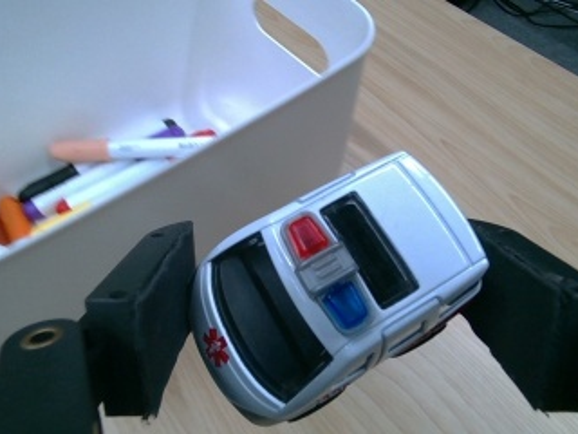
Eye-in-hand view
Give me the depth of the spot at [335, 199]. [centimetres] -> Estimated at 8.3 centimetres.
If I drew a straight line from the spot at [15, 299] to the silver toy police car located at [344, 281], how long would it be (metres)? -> That's roughly 0.141 metres.
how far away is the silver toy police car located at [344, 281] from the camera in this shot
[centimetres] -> It's 7.6 centimetres away.
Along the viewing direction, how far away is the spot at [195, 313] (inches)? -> It's about 3.3 inches away.
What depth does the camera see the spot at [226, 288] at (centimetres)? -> It's 8.0 centimetres away.
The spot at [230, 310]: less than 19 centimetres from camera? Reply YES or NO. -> YES.
